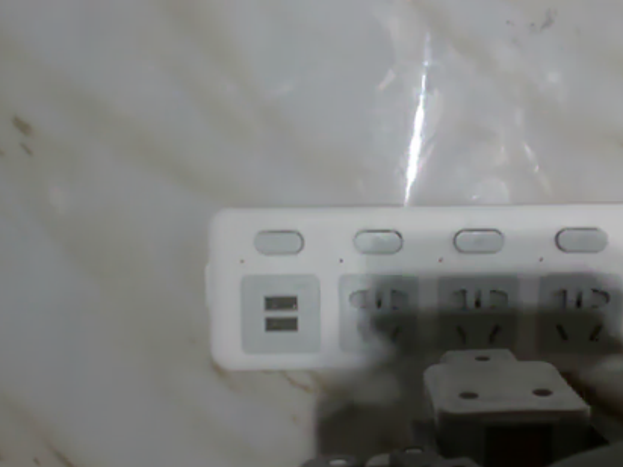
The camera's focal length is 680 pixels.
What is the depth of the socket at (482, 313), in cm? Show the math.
Physical size: about 3.2 cm
Edges: (439, 313), (516, 313)
Size in the image = 516 - 439 = 77 px
Distance = focal length * physical size / size in the image = 680 * 3.2 / 77 = 28.3 cm
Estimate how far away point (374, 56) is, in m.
0.31
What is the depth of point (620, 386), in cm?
31.6
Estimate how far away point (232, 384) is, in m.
0.32
